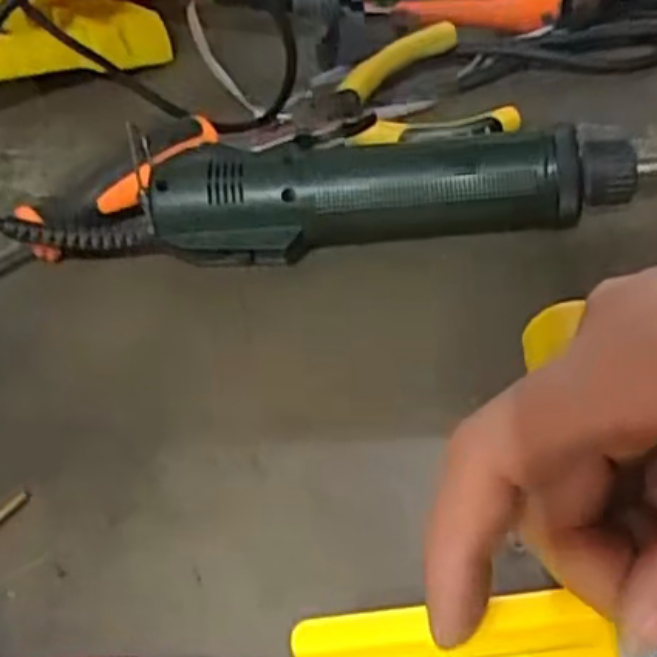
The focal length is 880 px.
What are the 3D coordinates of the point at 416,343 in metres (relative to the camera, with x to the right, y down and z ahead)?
(0.037, 0.007, 0.357)

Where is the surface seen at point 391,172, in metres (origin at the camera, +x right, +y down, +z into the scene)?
(0.029, -0.067, 0.393)

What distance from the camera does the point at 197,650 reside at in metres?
0.264

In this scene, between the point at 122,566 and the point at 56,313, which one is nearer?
the point at 122,566

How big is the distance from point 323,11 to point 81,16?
0.135m

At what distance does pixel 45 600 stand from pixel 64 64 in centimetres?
34.6

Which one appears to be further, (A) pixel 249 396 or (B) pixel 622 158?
(B) pixel 622 158

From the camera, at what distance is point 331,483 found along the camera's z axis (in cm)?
30.4

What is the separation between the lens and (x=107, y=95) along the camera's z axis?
1.745ft

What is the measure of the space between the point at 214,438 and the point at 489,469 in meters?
0.182

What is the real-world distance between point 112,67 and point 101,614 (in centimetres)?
35.4

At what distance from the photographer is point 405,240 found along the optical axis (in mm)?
397

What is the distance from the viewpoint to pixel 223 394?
1.142 feet

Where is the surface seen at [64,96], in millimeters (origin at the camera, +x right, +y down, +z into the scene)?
(-143, -127, 535)

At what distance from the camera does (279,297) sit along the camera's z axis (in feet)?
1.281

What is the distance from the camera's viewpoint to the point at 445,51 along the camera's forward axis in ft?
1.659

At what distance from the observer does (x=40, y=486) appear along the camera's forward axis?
32.6cm

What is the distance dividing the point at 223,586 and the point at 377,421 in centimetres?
8.2

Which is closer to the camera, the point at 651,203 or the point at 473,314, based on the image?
the point at 473,314

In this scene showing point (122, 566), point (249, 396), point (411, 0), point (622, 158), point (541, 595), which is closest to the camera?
point (541, 595)

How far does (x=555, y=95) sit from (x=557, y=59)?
0.036 metres

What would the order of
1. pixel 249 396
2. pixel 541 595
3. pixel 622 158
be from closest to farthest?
pixel 541 595, pixel 249 396, pixel 622 158

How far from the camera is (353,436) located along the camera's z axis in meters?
0.318
